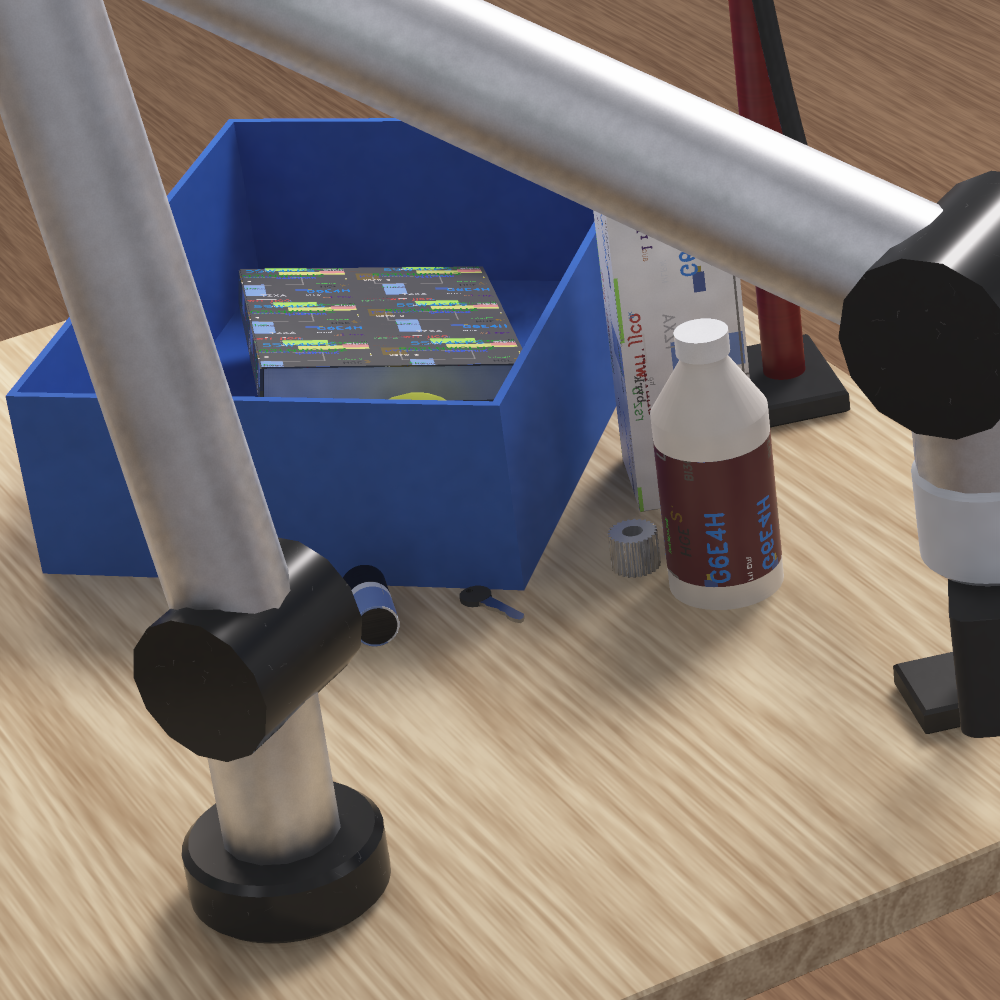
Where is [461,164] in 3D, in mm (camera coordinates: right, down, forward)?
(-26, -223, 2358)

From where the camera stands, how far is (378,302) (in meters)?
2.25

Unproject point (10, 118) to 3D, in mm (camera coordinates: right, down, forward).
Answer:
(-221, -172, 1602)

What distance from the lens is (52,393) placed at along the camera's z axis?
2057 mm

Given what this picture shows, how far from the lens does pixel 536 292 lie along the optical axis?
237.1 centimetres

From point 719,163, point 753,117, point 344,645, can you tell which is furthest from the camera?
point 753,117

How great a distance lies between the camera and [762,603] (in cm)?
198.9

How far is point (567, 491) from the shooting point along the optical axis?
211.6 cm

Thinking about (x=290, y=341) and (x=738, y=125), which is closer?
(x=738, y=125)

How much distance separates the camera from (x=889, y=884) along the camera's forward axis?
5.709ft

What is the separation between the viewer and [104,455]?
2.06 m

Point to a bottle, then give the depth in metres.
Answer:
(715,476), 1.946 metres

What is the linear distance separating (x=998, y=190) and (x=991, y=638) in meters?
0.18

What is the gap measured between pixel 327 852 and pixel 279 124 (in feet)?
2.48

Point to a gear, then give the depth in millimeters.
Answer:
[634,548], 2023 millimeters

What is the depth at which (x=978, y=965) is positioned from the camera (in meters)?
3.13

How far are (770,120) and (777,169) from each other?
701 mm

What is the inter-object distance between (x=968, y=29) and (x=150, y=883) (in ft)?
11.25

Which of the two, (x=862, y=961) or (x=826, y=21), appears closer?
(x=862, y=961)
